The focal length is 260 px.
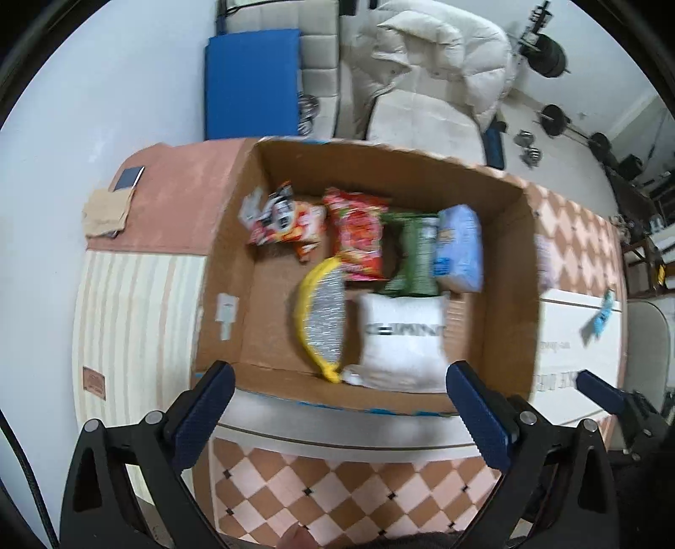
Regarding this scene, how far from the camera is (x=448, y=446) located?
29.0cm

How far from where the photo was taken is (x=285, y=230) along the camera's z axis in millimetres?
281

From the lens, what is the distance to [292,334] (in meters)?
0.311

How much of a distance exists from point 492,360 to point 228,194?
36.7cm

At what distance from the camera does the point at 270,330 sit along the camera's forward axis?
31.1 centimetres

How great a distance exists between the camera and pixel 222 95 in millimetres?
576

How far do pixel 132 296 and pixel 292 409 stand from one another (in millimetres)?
313

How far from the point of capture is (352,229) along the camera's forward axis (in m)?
0.296

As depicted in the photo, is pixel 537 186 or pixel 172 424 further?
pixel 537 186

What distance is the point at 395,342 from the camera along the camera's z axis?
256 millimetres

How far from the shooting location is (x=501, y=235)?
0.986 feet

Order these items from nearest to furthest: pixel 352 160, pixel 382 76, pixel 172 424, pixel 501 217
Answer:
pixel 172 424, pixel 352 160, pixel 501 217, pixel 382 76

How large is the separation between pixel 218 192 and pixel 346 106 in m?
0.856

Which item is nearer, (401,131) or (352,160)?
(352,160)

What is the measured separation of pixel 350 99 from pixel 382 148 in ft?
2.994

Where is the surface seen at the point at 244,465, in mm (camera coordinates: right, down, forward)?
(-133, 252, 281)

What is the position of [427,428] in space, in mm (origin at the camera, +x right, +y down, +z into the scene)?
(118, 192, 296)

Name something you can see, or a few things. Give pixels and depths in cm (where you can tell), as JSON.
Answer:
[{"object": "small blue packet", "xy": [601, 317]}, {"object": "red snack bag", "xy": [361, 232], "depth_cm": 30.0}, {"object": "cat-print bag", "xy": [282, 220], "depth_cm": 27.7}, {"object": "white pouch", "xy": [401, 342], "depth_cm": 25.5}, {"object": "green packet", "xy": [414, 253], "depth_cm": 28.1}, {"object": "blue tissue pack", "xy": [459, 249], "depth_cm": 27.3}]
